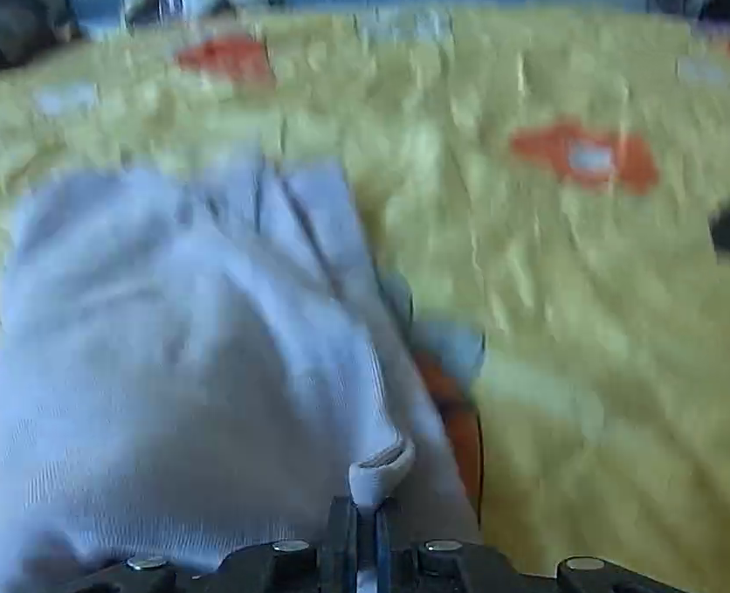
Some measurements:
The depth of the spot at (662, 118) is 432mm.
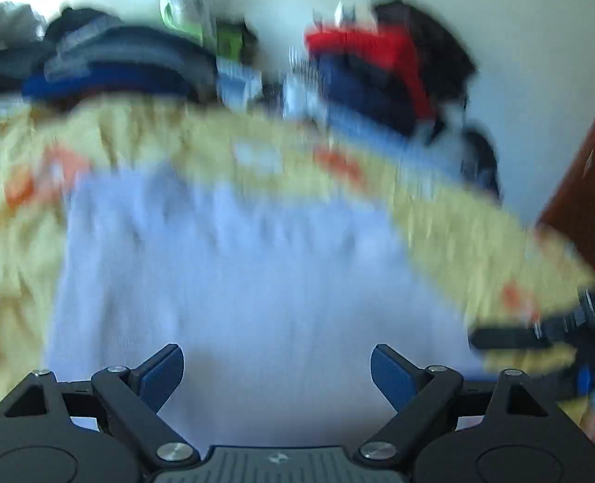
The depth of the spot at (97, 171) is 258mm.
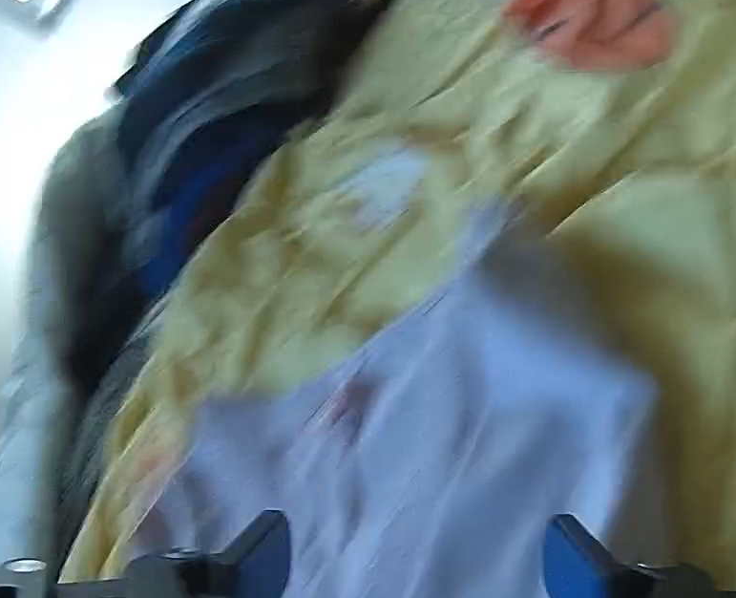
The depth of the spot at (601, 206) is 226mm.
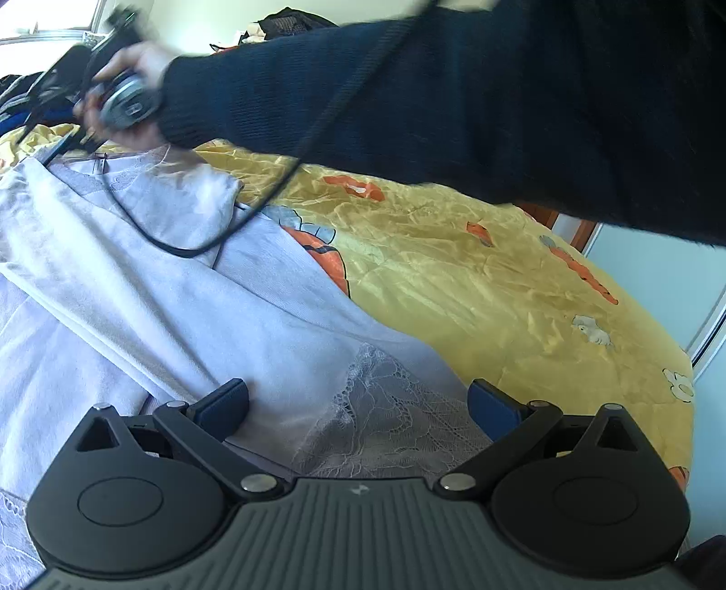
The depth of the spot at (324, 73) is 161mm.
